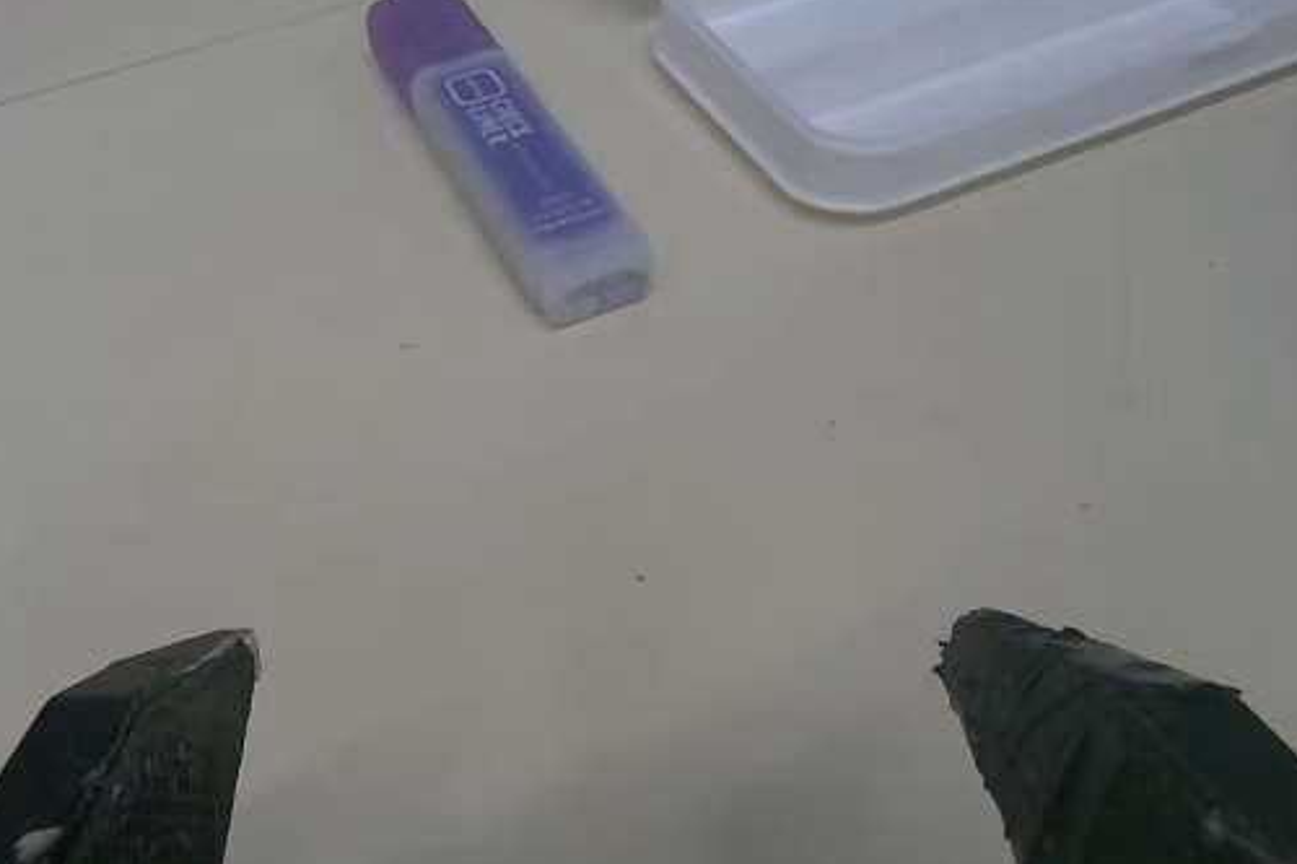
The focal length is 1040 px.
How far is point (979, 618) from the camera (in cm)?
9.7
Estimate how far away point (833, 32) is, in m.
0.255
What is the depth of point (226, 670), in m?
0.096
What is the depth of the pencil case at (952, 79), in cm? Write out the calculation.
True size ≈ 13.2 cm
Edges: (675, 79), (1259, 79)
Size in pixels = 1259 - 675 = 584 px
Depth = focal length * true size / size in pixels = 1040 * 13.2 / 584 = 23.5 cm
